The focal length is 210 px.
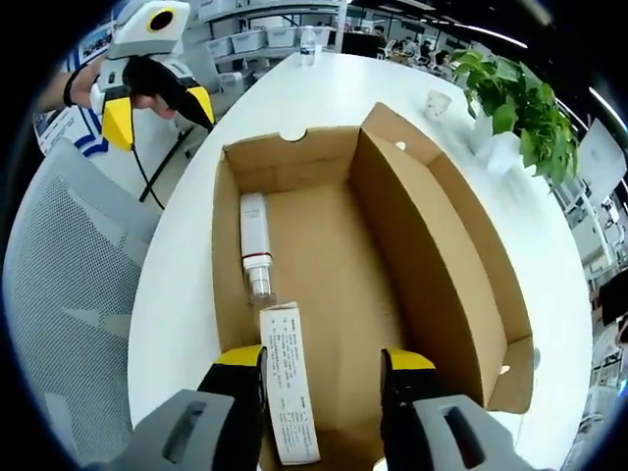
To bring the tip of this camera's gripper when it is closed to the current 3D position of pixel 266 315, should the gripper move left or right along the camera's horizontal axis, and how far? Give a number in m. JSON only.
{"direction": "left", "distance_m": 0.048}

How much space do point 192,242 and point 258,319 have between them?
0.129 meters

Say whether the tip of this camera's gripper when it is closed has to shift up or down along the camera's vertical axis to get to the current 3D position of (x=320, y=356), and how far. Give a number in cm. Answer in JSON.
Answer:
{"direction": "down", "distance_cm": 4.1}

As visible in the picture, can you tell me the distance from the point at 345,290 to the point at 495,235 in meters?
0.208

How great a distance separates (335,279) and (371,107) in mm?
450

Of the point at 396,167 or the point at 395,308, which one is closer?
the point at 396,167

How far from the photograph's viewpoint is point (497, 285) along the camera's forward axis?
0.640 ft

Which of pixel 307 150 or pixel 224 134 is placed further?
pixel 224 134

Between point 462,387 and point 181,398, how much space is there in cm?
17.5

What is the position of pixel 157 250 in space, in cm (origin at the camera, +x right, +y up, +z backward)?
(-22.0, 0.2, -21.1)

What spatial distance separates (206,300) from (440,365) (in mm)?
233

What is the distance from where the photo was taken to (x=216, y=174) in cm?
15.5

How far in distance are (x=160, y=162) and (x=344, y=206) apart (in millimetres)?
1843

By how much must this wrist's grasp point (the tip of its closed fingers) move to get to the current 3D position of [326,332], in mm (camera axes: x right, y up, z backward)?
(-9, -20, -59)

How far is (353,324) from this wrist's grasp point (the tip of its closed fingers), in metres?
0.068

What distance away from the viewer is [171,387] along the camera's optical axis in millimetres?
143

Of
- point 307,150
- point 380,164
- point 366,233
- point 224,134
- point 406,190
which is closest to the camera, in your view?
point 406,190

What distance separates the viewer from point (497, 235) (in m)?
0.198

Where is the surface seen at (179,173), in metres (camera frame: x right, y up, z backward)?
(-1.175, 0.646, -1.303)

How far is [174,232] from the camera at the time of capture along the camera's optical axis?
0.225 m

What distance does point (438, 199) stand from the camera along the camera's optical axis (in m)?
0.212

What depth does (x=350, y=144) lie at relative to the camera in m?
0.215

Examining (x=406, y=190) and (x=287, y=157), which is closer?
(x=406, y=190)

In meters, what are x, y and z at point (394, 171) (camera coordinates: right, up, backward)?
(0.064, 0.073, -0.168)

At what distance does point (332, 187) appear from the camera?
0.266 meters

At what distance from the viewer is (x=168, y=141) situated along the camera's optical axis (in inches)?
48.36

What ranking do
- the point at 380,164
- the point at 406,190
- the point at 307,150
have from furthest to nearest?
the point at 307,150 → the point at 380,164 → the point at 406,190
